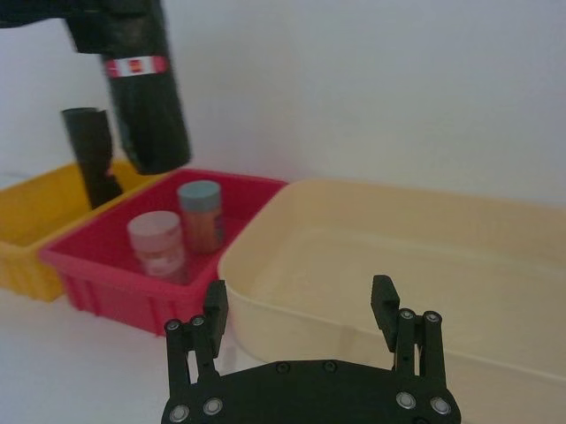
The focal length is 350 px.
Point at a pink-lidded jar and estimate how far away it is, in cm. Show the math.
Pixel: (154, 231)
Opposite edges: (136, 252), (182, 245)
Size in the image = sqrt((182 - 136)^2 + (252 - 245)^2) = 47 px
Real size: about 4.4 cm
Depth = focal length * real size / size in the image = 350 * 4.4 / 47 = 32.8 cm
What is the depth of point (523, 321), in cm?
33.7
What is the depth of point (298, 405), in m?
0.099
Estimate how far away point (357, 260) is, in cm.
43.0
